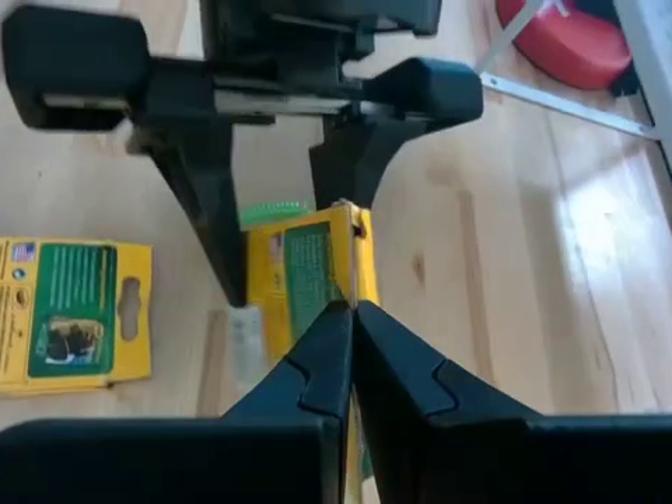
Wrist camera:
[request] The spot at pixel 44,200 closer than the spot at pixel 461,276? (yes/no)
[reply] Yes.
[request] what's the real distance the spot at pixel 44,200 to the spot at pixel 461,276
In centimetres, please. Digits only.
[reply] 24.9
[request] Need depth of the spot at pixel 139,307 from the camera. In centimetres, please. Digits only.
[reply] 21.9
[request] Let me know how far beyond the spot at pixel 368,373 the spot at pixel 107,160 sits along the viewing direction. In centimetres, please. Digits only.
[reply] 15.9
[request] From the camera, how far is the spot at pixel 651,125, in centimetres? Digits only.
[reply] 46.1
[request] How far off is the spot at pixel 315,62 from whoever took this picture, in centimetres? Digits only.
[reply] 17.0
